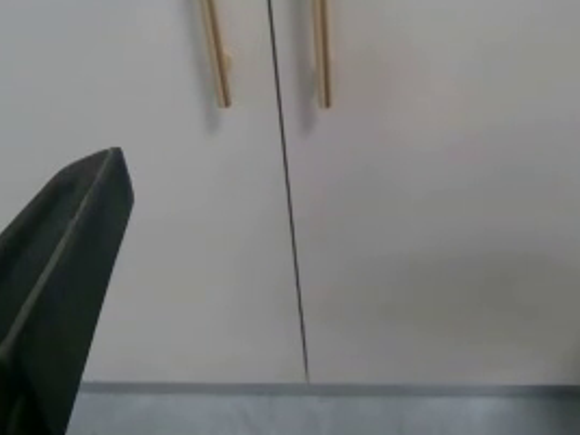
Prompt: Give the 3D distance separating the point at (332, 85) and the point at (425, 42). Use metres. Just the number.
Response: 0.082

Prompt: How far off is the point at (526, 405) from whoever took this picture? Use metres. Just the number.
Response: 0.938

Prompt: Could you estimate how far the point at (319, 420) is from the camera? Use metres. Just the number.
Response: 0.945

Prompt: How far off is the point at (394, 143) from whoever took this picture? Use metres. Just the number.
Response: 0.598

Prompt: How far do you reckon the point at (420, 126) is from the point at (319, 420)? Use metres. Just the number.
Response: 0.506

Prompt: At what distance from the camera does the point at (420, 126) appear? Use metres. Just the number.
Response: 0.582

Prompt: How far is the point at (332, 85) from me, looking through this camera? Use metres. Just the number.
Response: 0.559

